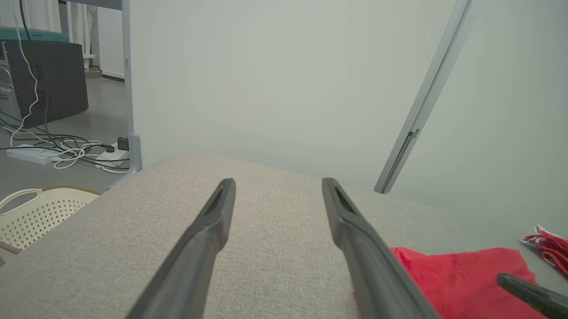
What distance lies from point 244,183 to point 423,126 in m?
0.65

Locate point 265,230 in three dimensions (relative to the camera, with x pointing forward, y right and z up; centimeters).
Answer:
(32.0, -2.6, -11.0)

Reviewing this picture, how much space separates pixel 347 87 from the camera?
0.70m

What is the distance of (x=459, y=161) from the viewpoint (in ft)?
2.50

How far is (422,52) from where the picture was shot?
25.32 inches

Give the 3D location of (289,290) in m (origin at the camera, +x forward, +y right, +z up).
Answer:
(0.243, 0.008, -0.151)

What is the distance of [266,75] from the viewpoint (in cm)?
70.8

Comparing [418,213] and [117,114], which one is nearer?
[418,213]

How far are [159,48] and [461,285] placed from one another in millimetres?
899

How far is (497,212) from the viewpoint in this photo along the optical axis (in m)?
0.81

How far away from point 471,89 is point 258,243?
80.6 centimetres

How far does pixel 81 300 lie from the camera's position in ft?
0.64

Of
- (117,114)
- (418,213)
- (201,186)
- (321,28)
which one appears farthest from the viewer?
(117,114)

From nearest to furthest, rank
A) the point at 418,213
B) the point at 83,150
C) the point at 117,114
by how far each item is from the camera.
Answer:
the point at 418,213 → the point at 83,150 → the point at 117,114

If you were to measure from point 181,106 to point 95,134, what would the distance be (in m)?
1.07

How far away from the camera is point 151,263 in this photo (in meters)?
0.24

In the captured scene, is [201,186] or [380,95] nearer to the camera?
[201,186]

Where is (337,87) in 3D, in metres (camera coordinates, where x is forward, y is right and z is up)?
(0.705, 0.174, 0.220)

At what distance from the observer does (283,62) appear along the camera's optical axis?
2.257 feet

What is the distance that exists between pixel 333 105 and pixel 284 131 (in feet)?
0.62

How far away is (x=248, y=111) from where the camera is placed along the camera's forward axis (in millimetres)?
764

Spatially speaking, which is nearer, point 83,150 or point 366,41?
point 366,41

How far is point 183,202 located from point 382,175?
2.294 feet
